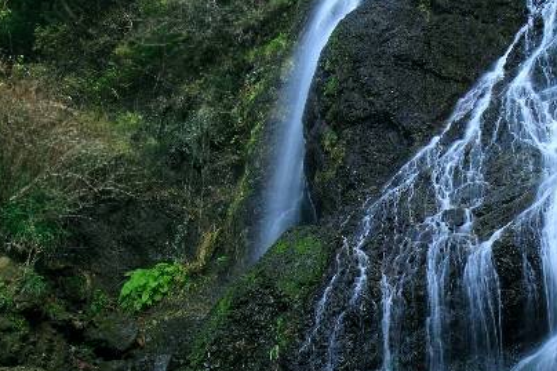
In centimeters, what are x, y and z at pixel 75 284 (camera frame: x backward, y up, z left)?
(-1453, -189, 372)

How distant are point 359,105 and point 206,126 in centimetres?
561

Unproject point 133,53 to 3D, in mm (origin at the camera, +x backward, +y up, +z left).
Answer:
(-19250, 3186, 3433)

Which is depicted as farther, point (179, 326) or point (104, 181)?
point (104, 181)

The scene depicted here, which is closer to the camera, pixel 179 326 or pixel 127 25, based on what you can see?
pixel 179 326

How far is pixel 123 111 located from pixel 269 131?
5583 mm

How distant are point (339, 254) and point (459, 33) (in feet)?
16.7

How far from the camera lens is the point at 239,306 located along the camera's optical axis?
30.1 ft

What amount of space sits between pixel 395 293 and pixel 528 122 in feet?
11.0

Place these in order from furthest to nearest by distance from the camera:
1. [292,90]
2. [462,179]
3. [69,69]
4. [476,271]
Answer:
[69,69]
[292,90]
[462,179]
[476,271]

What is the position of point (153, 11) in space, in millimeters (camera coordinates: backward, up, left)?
(-19311, 4214, 2937)

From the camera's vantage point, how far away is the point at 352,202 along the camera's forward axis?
1051cm

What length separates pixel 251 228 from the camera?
13.4 meters

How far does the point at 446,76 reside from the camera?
1151 cm

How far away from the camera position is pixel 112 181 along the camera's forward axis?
15526mm

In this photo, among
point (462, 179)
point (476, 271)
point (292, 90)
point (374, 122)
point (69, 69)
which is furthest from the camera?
point (69, 69)

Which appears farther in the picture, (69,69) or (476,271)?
(69,69)

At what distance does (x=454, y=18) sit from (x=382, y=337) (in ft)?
21.5

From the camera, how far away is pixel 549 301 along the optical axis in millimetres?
7111

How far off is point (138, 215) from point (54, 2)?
7.92 m

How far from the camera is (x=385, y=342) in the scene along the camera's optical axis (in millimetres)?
7774

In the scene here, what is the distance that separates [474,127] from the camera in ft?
33.2

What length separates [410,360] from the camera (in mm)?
7561
